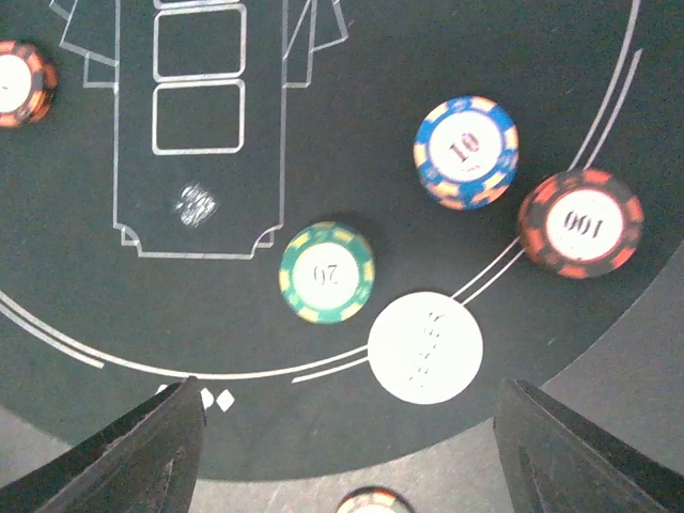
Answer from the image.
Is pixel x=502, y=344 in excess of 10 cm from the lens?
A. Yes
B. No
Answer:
A.
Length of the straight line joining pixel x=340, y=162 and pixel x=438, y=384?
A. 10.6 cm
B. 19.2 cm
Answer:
A.
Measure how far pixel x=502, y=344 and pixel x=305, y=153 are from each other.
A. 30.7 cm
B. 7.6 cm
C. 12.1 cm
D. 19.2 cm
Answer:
C.
